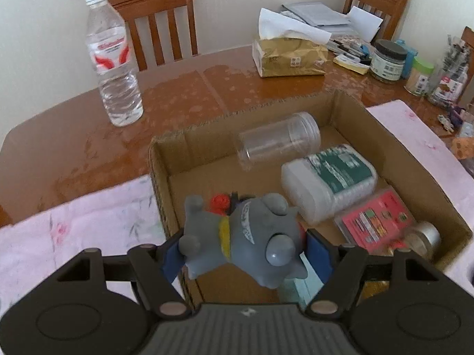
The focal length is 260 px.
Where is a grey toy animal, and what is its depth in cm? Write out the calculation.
Pixel: (261, 238)
Edges: (178, 243), (305, 239)
Size in the image = sqrt((305 - 178)^2 + (243 - 239)^2) = 127 px
Actual size: about 6.6 cm
Distance = focal length * actual size / size in the image = 260 * 6.6 / 127 = 13.5 cm
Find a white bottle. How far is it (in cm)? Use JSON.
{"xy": [106, 36], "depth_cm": 26.3}
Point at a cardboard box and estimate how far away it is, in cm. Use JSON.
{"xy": [193, 160], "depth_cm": 29.3}
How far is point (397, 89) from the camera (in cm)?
44.8
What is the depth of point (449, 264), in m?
0.153
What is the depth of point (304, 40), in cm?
42.7
